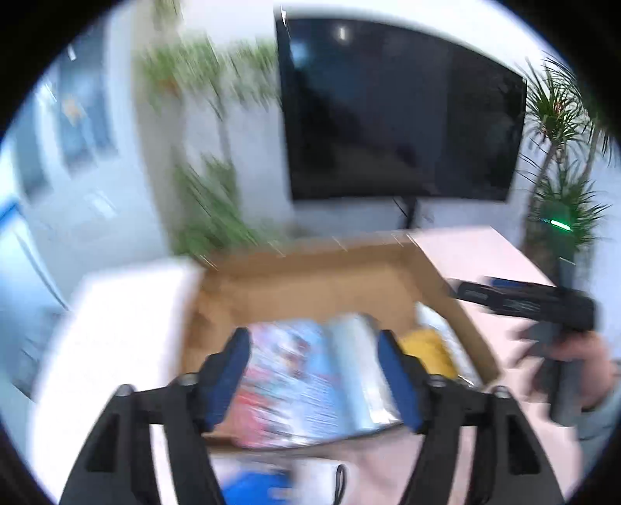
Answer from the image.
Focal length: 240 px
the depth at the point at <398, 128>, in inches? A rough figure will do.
27 inches.
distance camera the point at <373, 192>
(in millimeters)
838 millimeters.
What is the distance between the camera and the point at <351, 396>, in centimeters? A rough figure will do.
24 centimeters.
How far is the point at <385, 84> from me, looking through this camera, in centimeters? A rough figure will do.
58 centimeters.
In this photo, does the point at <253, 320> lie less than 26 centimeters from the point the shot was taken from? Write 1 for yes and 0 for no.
0
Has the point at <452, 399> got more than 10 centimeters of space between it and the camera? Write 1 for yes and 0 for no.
0
